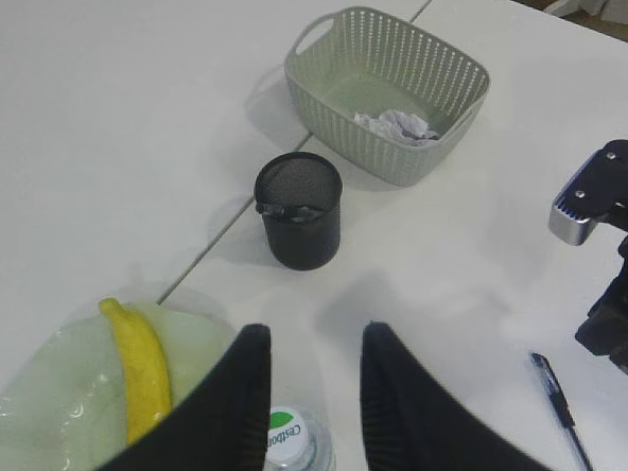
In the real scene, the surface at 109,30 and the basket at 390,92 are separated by 42 centimeters, point to point.
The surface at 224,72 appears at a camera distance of 71 centimeters.
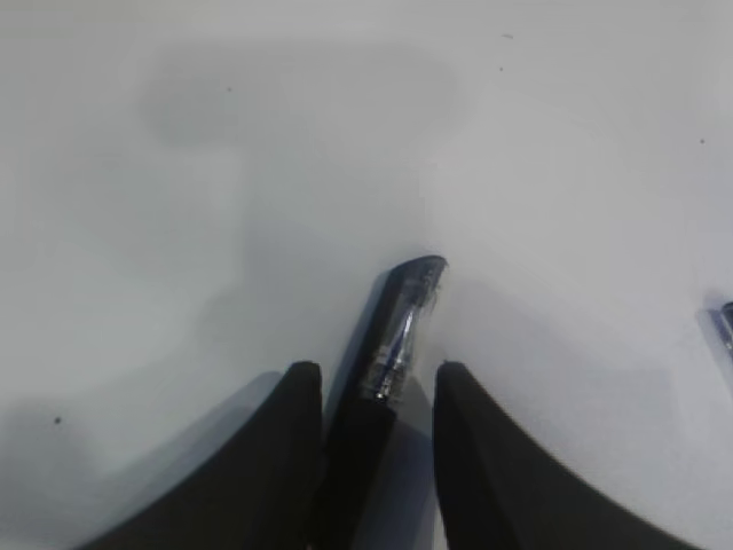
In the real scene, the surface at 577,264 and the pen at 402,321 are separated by 5 centimeters, point to point.
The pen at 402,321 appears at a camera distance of 13 centimeters.
